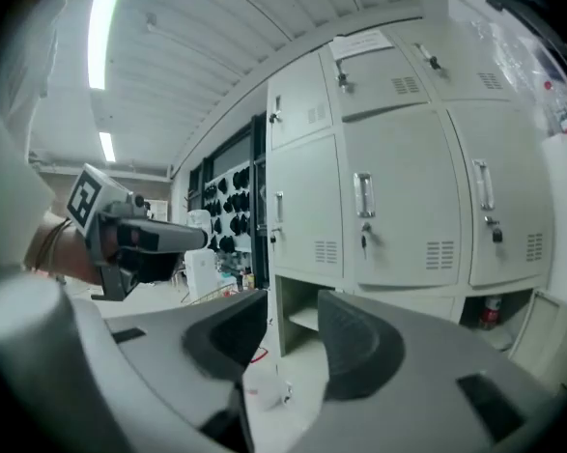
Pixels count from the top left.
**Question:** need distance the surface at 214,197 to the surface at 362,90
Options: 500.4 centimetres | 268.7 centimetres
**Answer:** 268.7 centimetres

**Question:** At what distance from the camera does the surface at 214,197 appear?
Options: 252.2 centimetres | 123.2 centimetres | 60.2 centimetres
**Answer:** 252.2 centimetres

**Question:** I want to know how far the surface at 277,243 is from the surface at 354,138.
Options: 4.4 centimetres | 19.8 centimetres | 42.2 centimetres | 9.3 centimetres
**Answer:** 42.2 centimetres

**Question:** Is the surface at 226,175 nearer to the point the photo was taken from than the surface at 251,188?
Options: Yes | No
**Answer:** No

